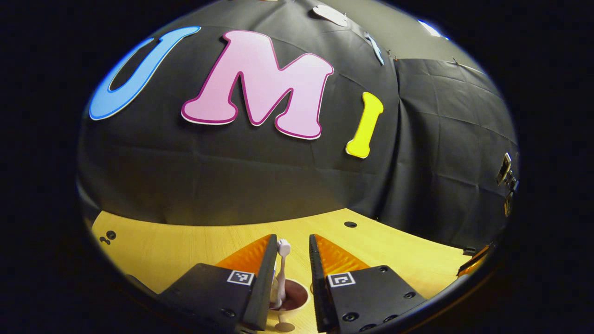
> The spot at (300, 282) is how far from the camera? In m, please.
0.214 meters
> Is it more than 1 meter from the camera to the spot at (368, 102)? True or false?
False
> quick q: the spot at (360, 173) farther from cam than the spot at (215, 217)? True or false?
True
